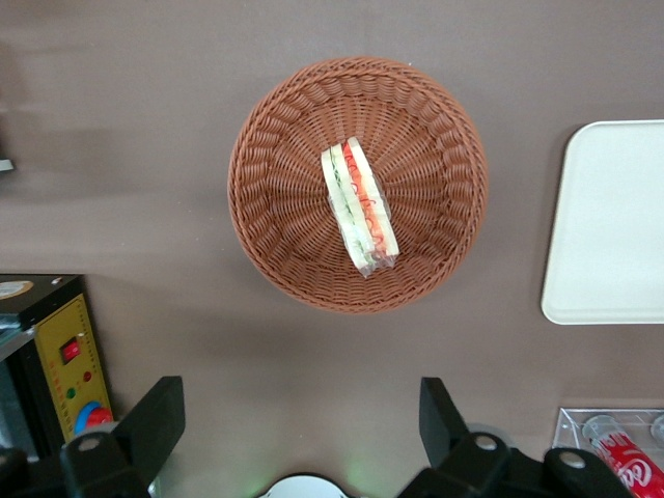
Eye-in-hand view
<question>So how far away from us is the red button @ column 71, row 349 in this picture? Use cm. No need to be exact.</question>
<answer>53</answer>
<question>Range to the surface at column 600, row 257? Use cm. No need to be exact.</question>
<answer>52</answer>
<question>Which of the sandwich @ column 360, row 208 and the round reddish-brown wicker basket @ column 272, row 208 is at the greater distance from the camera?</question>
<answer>round reddish-brown wicker basket</answer>
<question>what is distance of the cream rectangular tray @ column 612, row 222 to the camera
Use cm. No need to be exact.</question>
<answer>50</answer>
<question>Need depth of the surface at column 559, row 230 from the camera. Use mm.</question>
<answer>511</answer>
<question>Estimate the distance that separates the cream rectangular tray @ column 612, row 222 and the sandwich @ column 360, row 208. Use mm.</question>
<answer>336</answer>
